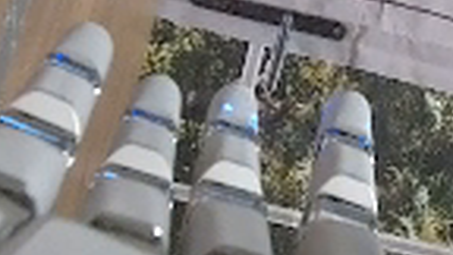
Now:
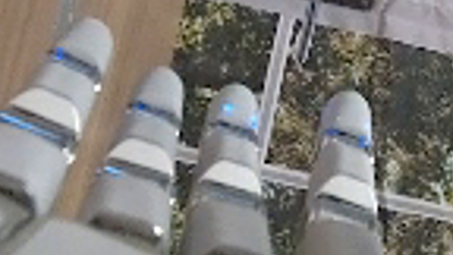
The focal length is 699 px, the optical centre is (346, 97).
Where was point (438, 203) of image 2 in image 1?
[407, 237]
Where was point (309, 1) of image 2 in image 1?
[281, 29]
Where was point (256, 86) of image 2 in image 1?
hidden
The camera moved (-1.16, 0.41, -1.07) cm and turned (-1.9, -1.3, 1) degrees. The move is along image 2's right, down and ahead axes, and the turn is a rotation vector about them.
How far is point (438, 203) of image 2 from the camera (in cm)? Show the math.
Match in image 1: (407, 237)
Lens distortion: small, but non-square pixels can throw off triangulation
Depth by eye ~ 55.1 cm
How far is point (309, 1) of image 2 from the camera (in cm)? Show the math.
Match in image 1: (281, 29)
Lens distortion: small, but non-square pixels can throw off triangulation
Depth by eye ~ 56.5 cm
